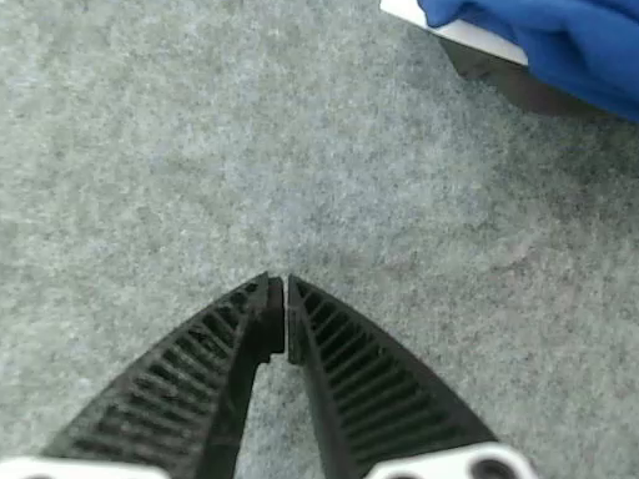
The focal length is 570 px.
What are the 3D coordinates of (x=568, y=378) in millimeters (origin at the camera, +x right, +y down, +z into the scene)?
(63, 35, 145)

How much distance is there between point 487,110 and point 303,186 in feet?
0.168

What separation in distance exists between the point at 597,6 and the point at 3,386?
0.141 m

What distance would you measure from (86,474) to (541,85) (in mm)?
128

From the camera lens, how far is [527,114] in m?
0.145

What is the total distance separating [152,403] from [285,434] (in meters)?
0.054

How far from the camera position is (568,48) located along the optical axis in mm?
95

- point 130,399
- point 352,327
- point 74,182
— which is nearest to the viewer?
point 130,399

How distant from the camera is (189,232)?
0.135 meters

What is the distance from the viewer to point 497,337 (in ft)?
0.470

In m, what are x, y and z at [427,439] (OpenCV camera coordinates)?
(0.016, 0.030, 0.086)

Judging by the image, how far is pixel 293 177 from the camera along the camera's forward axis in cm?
13.8

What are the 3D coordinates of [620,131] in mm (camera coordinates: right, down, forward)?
(79, -28, 148)

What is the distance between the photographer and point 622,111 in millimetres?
109

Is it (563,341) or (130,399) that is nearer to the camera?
(130,399)

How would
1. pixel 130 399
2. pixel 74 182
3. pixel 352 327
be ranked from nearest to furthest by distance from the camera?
1. pixel 130 399
2. pixel 352 327
3. pixel 74 182

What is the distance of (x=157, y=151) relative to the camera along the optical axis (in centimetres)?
13.5

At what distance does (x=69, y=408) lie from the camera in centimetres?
13.2

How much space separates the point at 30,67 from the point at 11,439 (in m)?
0.085

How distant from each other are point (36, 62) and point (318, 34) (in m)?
0.067

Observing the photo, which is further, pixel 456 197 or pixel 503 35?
pixel 456 197

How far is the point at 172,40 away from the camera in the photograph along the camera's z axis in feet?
0.446

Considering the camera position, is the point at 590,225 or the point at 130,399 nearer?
the point at 130,399
